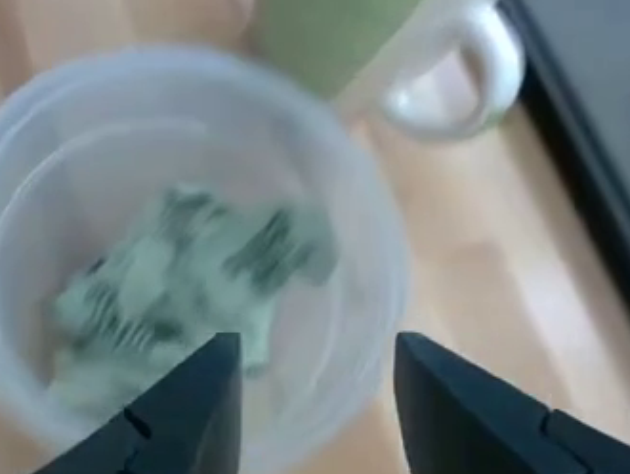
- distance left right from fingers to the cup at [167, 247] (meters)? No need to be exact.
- Left: 0.04 meters.
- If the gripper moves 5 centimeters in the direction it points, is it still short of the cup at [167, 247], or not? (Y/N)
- Y.
